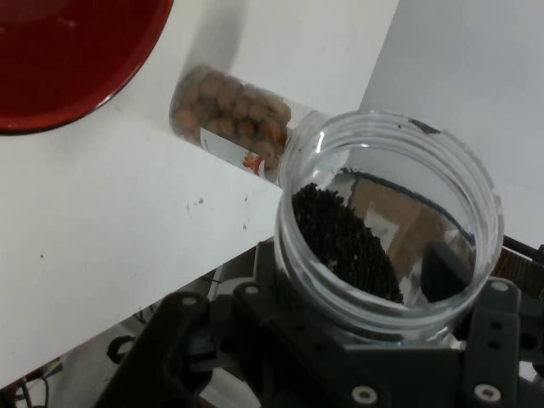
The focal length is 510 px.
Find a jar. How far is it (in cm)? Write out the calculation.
Location: (244, 123)
Edge pixels: (226, 160), (257, 87)
Span in pixels = √((257 - 226)² + (160 - 87)²) = 79 px
True span ≈ 6.0 cm
Distance from the camera = focal length × true span / span in pixels = 510 × 6.0 / 79 = 38.7 cm
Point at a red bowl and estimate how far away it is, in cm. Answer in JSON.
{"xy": [70, 53], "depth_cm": 24.9}
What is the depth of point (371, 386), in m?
0.093
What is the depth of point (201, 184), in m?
0.490
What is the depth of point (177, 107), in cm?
39.5
